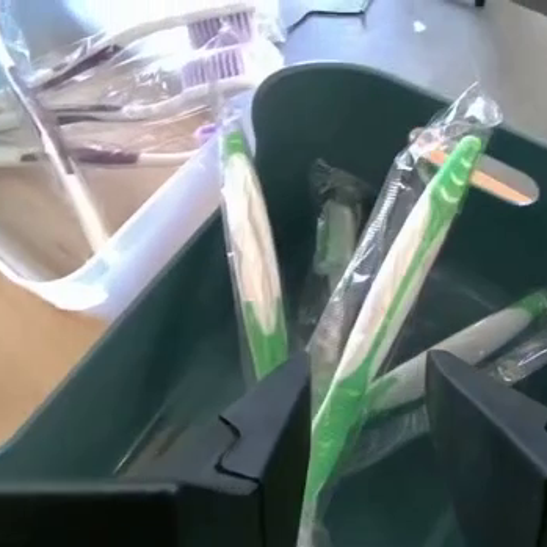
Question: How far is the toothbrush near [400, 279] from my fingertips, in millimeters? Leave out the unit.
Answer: 41

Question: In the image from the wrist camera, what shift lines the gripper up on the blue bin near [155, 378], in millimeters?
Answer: left: 74 and down: 44

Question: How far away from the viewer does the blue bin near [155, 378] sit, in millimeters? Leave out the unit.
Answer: 187

